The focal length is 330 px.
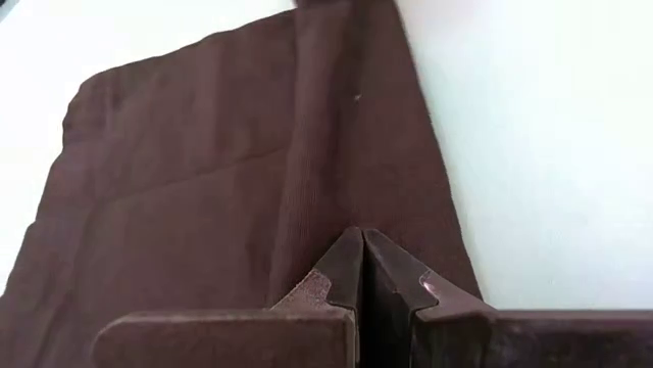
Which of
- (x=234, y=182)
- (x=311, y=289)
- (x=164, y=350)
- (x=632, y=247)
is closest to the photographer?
(x=164, y=350)

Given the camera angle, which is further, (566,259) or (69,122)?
(69,122)

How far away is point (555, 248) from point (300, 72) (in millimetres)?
157

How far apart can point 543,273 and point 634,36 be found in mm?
147

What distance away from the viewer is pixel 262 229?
161 mm

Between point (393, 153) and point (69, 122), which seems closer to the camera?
point (393, 153)

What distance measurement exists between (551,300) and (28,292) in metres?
0.252

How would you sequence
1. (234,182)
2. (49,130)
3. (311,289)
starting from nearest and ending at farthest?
1. (311,289)
2. (234,182)
3. (49,130)

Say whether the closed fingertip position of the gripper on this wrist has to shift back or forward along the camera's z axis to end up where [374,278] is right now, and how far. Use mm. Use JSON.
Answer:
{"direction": "back", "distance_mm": 26}

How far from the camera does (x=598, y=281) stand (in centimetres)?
12.1

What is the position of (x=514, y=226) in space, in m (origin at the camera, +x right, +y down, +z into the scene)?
(0.078, 0.017, 0.139)

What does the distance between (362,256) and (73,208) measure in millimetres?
202

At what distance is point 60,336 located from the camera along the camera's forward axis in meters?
0.160

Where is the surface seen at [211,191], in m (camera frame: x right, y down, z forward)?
(-0.064, 0.003, 0.181)

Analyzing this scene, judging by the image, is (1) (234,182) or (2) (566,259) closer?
(2) (566,259)

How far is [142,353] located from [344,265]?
0.155 feet

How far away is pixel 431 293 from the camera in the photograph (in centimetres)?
6.4

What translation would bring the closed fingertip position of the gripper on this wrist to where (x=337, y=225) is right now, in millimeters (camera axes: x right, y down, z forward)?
(-7, -2, 37)

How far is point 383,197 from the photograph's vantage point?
0.494 feet

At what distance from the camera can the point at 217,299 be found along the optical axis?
15.1 centimetres

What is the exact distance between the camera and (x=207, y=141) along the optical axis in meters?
0.199

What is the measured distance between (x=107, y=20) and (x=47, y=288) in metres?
0.283

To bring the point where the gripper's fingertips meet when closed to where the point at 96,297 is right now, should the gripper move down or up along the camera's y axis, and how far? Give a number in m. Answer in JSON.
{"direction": "down", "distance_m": 0.038}

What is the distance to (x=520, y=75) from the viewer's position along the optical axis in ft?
0.593

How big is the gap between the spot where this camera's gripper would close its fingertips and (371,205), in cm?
4.2

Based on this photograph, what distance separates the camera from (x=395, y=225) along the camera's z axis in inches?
5.60

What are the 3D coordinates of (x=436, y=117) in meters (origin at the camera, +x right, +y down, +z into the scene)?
(0.058, -0.037, 0.178)
